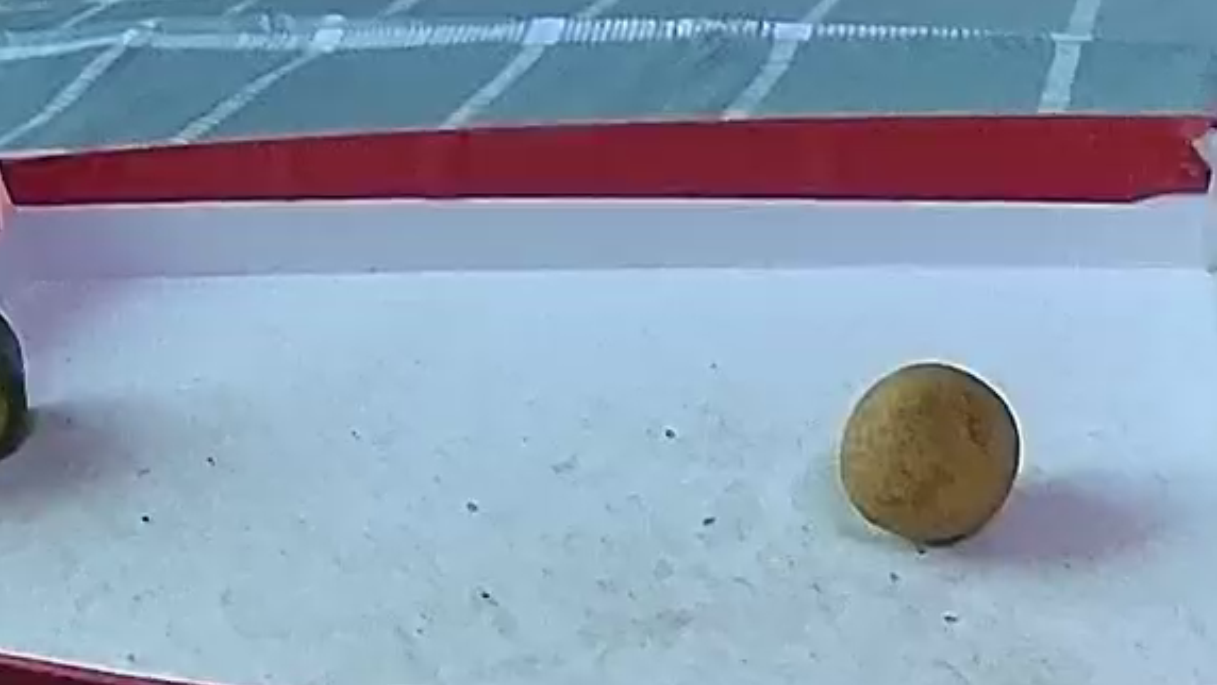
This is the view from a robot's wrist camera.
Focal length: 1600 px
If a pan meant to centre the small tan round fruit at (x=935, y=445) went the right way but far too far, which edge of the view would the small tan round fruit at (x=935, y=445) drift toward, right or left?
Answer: left
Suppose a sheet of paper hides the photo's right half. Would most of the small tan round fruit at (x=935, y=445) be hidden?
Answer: yes
